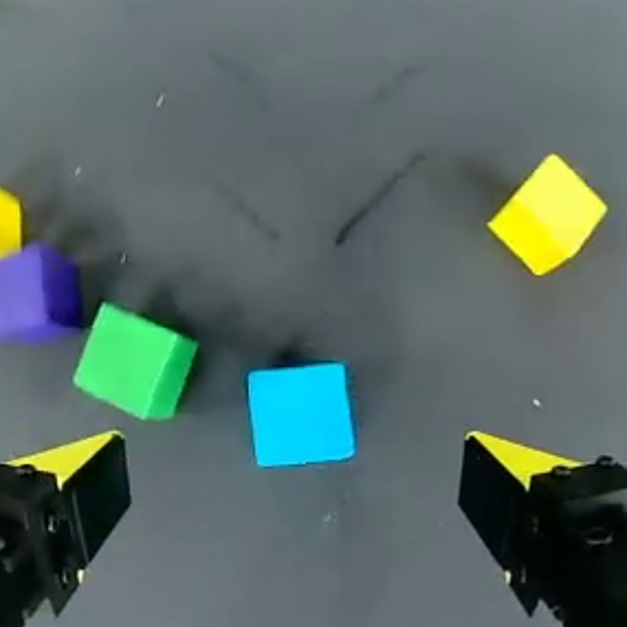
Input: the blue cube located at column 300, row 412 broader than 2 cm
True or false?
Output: true
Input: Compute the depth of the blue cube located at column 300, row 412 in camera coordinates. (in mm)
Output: around 134 mm
